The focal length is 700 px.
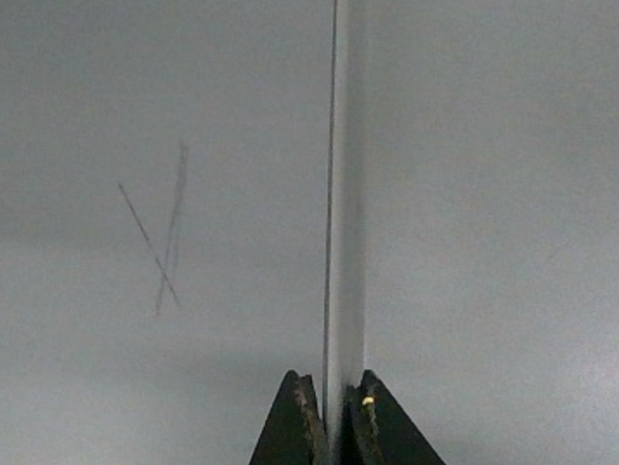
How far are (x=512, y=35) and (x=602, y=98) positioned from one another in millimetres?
20

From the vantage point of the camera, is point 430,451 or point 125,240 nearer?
point 430,451

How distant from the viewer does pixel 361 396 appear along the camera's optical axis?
89mm

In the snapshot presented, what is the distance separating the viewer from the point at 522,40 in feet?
0.423

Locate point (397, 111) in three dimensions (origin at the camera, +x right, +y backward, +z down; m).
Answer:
(0.017, -0.134, -0.023)

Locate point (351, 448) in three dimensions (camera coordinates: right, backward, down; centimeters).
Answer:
(0.5, -8.7, 2.7)

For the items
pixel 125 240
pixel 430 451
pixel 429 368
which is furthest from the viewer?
pixel 125 240

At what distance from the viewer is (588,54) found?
0.419 feet

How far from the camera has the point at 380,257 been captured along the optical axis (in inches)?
5.01

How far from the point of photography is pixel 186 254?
39.10 inches

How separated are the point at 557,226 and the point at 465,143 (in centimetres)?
2.1

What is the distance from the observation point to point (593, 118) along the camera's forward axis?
0.122 meters

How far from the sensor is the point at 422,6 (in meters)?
0.138

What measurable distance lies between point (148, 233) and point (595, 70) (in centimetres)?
91.3

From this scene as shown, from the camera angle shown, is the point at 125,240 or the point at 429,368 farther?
the point at 125,240

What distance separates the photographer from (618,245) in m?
0.126

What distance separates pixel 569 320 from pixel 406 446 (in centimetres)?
5.1

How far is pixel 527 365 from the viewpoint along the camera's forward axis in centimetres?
11.3

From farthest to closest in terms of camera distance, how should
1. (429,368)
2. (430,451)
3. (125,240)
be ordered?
1. (125,240)
2. (429,368)
3. (430,451)

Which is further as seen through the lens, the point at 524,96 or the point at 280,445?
the point at 524,96

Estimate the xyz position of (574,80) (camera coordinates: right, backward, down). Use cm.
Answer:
(4.6, -12.4, -2.6)

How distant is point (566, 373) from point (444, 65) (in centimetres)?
5.8
